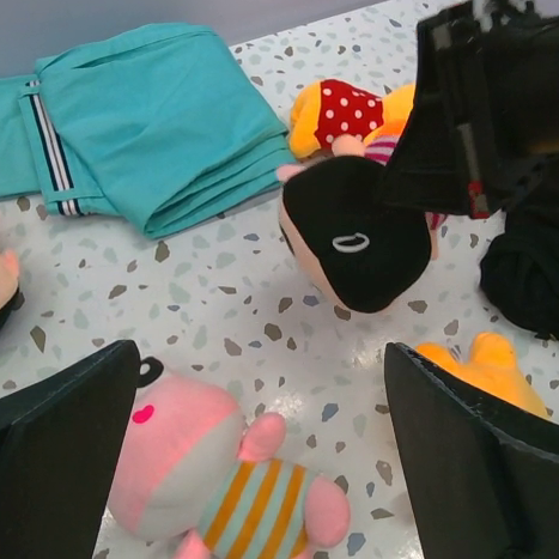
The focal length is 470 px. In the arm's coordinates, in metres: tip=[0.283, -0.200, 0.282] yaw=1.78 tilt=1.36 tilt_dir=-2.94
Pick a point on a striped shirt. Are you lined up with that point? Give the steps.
Striped shirt: at (253, 516)
Spot straight below the gripper: (252, 455)
Error right in the image ≈ 0.001 m
Error up in the image ≈ -0.039 m
Image right, in the arm's axes = (cos(yaw), sin(yaw)) = (cos(1.78), sin(1.78)) = (-0.208, 0.978)
Image up, in the arm's axes = (-sin(yaw), cos(yaw)) = (-0.978, -0.208)
Move = error right * image right + error up * image up = 0.001 * (-0.208, 0.978) + (-0.039) * (-0.978, -0.208) = (0.038, 0.009) m
Goal = tip + move = (0.283, -0.200) + (0.038, 0.009) = (0.321, -0.191) m
Length of the move = sqrt(0.038^2 + 0.009^2) = 0.039 m
Lined up (within 0.02 m)? 0.039 >= 0.02, so no
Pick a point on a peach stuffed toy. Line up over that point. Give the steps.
Peach stuffed toy: at (202, 475)
Spot straight below the gripper: (252, 455)
Error right in the image ≈ -0.033 m
Error up in the image ≈ -0.015 m
Image right, in the arm's axes = (cos(yaw), sin(yaw)) = (cos(1.78), sin(1.78)) = (-0.208, 0.978)
Image up, in the arm's axes = (-sin(yaw), cos(yaw)) = (-0.978, -0.208)
Move = error right * image right + error up * image up = -0.033 * (-0.208, 0.978) + (-0.015) * (-0.978, -0.208) = (0.022, -0.029) m
Goal = tip + move = (0.283, -0.200) + (0.022, -0.029) = (0.305, -0.229) m
Length of the move = sqrt(0.022^2 + (-0.029)^2) = 0.036 m
Lined up to begin with (within 0.02 m)? 0.036 >= 0.02, so no
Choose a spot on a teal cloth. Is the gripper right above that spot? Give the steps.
Teal cloth: at (144, 127)
Spot straight below the gripper: (252, 455)
Error right in the image ≈ -0.123 m
Error up in the image ≈ 0.321 m
Image right, in the arm's axes = (cos(yaw), sin(yaw)) = (cos(1.78), sin(1.78)) = (-0.208, 0.978)
Image up, in the arm's axes = (-sin(yaw), cos(yaw)) = (-0.978, -0.208)
Move = error right * image right + error up * image up = -0.123 * (-0.208, 0.978) + 0.321 * (-0.978, -0.208) = (-0.288, -0.187) m
Goal = tip + move = (0.283, -0.200) + (-0.288, -0.187) = (-0.005, -0.387) m
Length of the move = sqrt((-0.288)^2 + (-0.187)^2) = 0.343 m
Lined up (within 0.02 m)? 0.343 >= 0.02, so no
